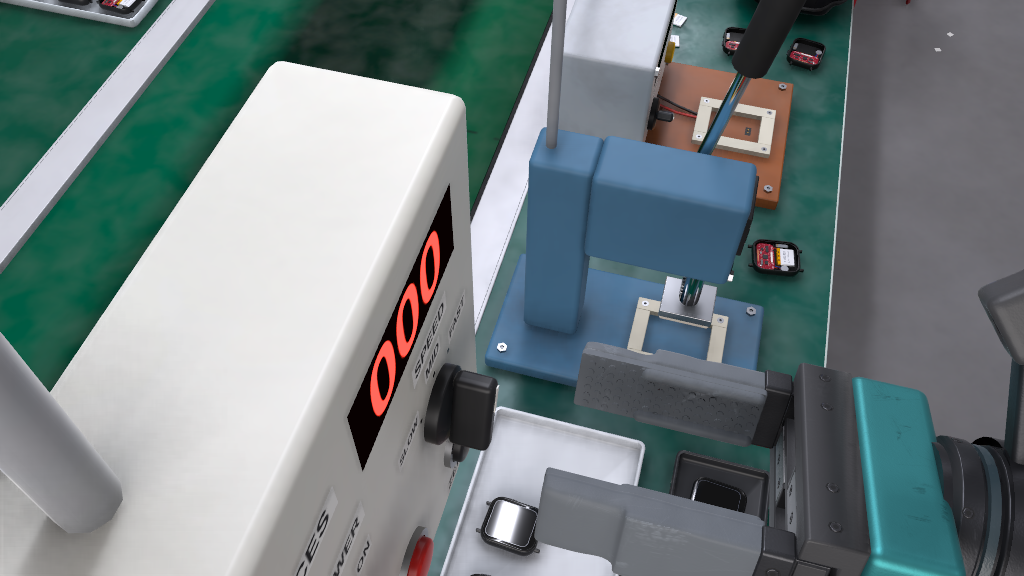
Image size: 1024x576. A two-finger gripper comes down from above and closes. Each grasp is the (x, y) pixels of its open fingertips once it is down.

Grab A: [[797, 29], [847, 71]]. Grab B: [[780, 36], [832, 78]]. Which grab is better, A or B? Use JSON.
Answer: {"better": "B", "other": "slips"}

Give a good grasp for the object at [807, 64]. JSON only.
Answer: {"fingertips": [[777, 50], [831, 64]]}

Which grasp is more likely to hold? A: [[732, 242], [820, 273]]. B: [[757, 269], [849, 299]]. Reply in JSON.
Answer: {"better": "A", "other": "finger_hits_object"}

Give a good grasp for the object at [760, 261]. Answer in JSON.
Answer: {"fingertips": [[775, 237], [775, 286]]}

